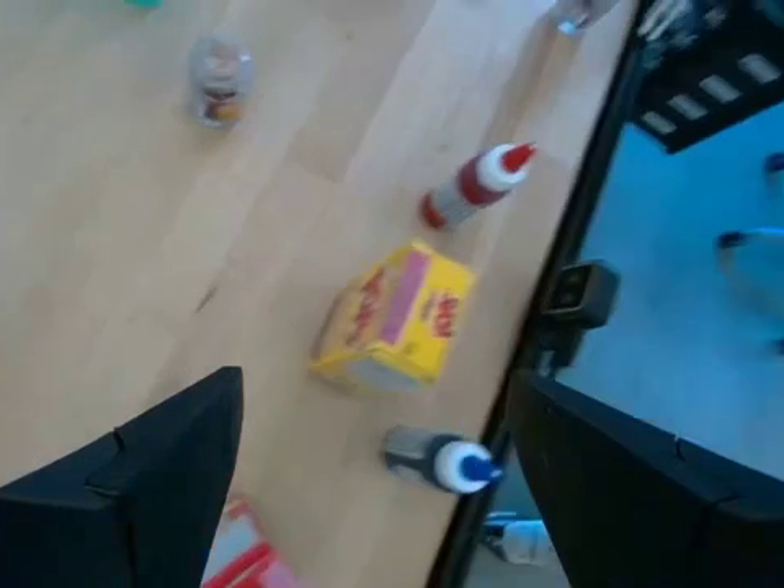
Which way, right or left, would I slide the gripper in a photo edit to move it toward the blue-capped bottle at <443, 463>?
right
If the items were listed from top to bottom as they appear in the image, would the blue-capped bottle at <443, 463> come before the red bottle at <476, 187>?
no
